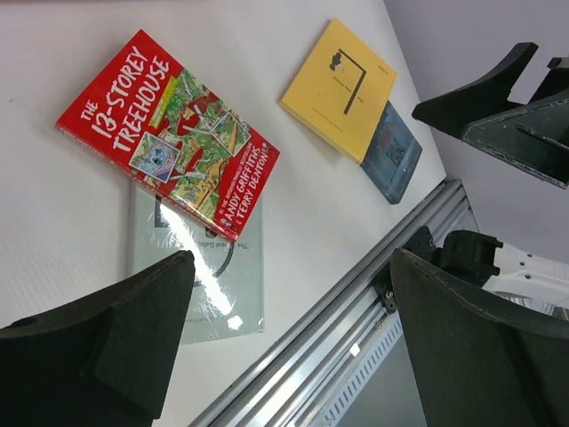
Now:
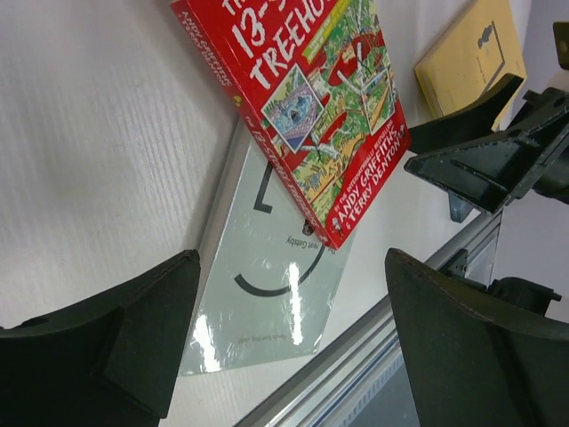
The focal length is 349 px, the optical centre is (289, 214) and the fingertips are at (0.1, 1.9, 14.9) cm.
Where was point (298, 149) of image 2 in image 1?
[167, 179]
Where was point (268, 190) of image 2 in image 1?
[163, 213]
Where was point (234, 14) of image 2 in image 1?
[90, 119]
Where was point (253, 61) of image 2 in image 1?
[113, 139]
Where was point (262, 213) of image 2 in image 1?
[163, 229]
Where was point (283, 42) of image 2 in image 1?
[130, 122]
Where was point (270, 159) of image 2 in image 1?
[154, 192]
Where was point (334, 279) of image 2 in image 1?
[257, 267]
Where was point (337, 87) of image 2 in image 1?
[186, 135]
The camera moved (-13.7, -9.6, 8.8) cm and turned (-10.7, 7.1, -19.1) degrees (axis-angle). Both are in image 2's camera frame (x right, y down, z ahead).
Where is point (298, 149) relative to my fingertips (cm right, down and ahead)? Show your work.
Match in image 1: (167, 179)
Lens distortion: small
Without the rotation = (167, 179) rotated by (10.7, -7.1, 19.1) degrees = (141, 58)
Shift in x = 141 - 298 = -157 px
Pixels from centre = 141 - 289 = -148 px
Depth = (focal length × move right - pixels from centre × move ahead) / shift = (349 × (-13.7) - (-148) × 8.8) / (-157) = (-4781.3 - (-1302.4)) / (-157) = -3478.9 / (-157) = 22.2 cm
Right of the camera = (x - centre x) × depth / focal length = (298 - 289) × 22.2 / 349 = 0.6 cm
Down from the camera = (y - centre y) × depth / focal length = (149 - 214) × 22.2 / 349 = -4.1 cm
Offset = (right, down, depth) - fingertips = (0.6, -4.1, 22.2) - (0.1, 1.9, 14.9) = (0.5, -6.0, 7.3) cm
Would closing now pinch that exact spot? no
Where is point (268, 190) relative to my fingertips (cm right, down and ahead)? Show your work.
Match in image 1: (163, 213)
Lens distortion: small
Without the rotation = (163, 213) rotated by (10.7, -7.1, 19.1) degrees = (127, 93)
Shift in x = 127 - 268 = -141 px
Pixels from centre = 127 - 289 = -162 px
Depth = (focal length × move right - pixels from centre × move ahead) / shift = (349 × (-13.7) - (-162) × 8.8) / (-141) = (-4781.3 - (-1425.6)) / (-141) = -3355.7 / (-141) = 23.8 cm
Right of the camera = (x - centre x) × depth / focal length = (268 - 289) × 23.8 / 349 = -1.4 cm
Down from the camera = (y - centre y) × depth / focal length = (190 - 214) × 23.8 / 349 = -1.6 cm
Offset = (right, down, depth) - fingertips = (-1.4, -1.6, 23.8) - (0.1, 1.9, 14.9) = (-1.5, -3.5, 8.9) cm
Would closing now pinch that exact spot? no
